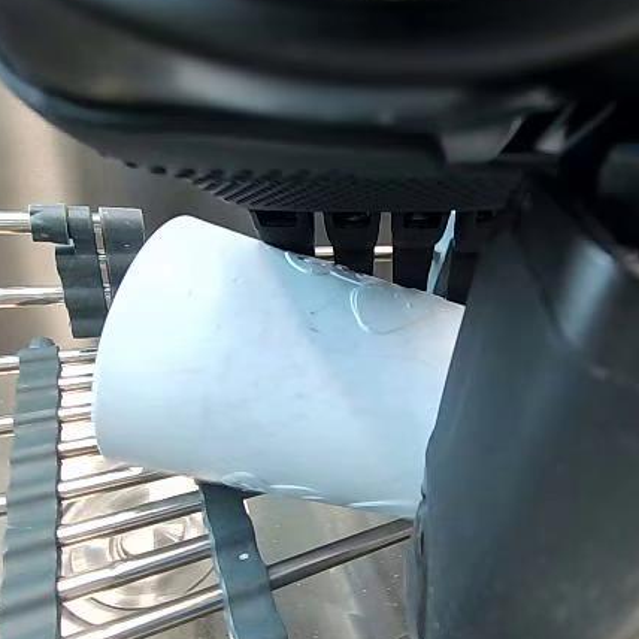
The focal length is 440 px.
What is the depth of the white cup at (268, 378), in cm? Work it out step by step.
True span ≈ 5.1 cm
Endpoints: (241, 489), (298, 257)
Span in pixels = sqrt((298 - 241)^2 + (489 - 257)^2) = 239 px
Depth = focal length * true span / span in pixels = 440 * 5.1 / 239 = 9.4 cm
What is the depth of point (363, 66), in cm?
4.3
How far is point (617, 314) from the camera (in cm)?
4.5
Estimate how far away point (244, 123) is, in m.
0.050
